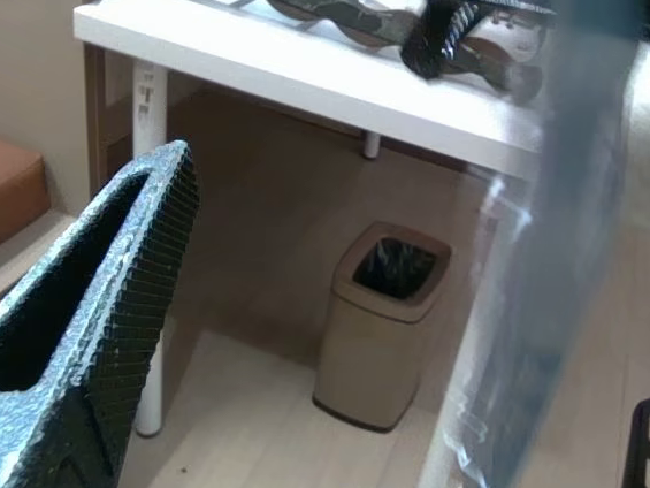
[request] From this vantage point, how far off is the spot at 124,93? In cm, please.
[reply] Approx. 95.5 centimetres.
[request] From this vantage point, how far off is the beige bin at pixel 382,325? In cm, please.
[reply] Approx. 118.0 centimetres.
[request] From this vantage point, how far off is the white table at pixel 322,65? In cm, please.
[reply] Approx. 79.6 centimetres.
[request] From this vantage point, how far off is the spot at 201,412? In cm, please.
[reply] Approx. 130.8 centimetres.
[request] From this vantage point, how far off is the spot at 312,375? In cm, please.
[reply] Approx. 139.9 centimetres.
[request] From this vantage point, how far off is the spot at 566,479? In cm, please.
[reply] Approx. 128.7 centimetres.
